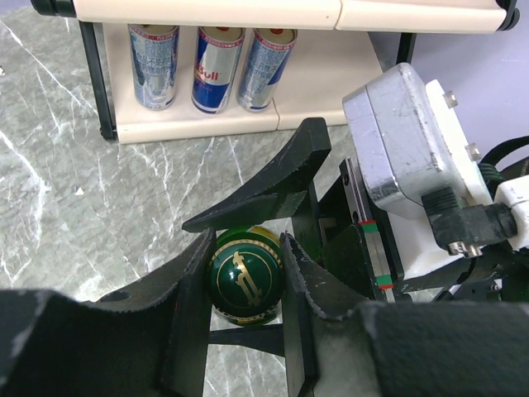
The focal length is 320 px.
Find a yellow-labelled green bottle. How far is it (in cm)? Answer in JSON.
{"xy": [245, 272], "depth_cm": 9.6}
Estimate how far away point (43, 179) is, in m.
0.398
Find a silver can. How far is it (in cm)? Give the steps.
Pixel: (153, 41)
Endpoints: (132, 67), (176, 67)
Apparent span = 176 − 132 = 44 px
True span ≈ 5.0 cm
Depth = focal length × true span ÷ apparent span = 320 × 5.0 ÷ 44 = 36.4 cm
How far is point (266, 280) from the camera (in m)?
0.089
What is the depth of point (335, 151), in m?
0.534
